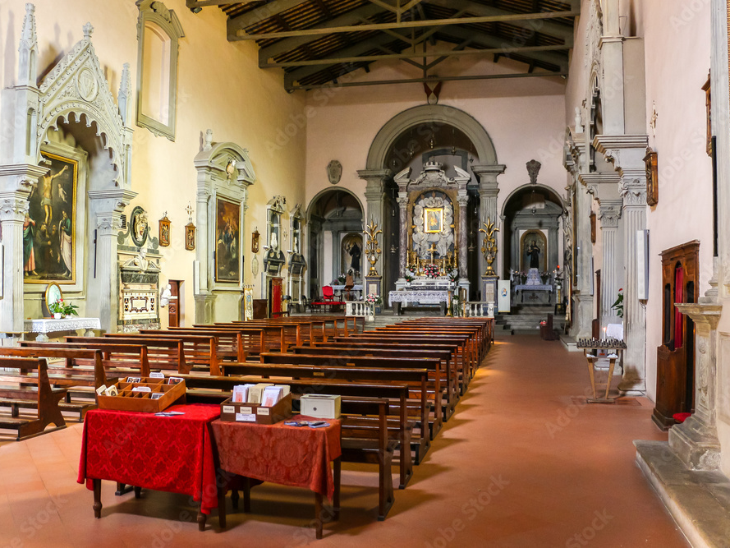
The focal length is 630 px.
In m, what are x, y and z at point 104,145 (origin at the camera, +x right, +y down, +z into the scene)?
(-4.68, -2.32, 11.22)

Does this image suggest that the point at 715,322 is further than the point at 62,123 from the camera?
No

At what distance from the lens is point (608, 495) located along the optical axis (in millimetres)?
3998

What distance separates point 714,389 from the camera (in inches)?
163

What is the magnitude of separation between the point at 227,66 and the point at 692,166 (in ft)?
44.3

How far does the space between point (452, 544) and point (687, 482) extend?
5.36 feet

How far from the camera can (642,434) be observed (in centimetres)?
566

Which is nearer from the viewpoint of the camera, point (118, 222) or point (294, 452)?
point (294, 452)

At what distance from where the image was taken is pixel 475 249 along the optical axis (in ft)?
74.0

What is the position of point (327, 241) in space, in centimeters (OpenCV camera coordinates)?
(-150, -127, 2486)

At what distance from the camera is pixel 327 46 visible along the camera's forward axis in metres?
20.2

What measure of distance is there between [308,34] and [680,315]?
44.9 ft

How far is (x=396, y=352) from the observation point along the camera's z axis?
6.55m

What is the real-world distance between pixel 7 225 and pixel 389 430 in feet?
23.8

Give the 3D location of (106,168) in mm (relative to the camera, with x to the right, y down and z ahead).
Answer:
(-4760, -1934, 11483)

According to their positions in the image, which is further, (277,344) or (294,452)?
(277,344)

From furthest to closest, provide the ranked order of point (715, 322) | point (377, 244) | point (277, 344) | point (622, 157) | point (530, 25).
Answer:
point (377, 244) → point (530, 25) → point (277, 344) → point (622, 157) → point (715, 322)

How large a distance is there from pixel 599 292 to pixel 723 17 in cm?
828

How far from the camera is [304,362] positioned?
559cm

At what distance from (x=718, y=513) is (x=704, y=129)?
3.33 meters

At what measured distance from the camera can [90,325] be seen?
10515 millimetres

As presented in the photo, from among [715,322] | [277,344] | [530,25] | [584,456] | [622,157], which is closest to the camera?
[715,322]

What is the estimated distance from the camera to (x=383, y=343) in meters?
7.37
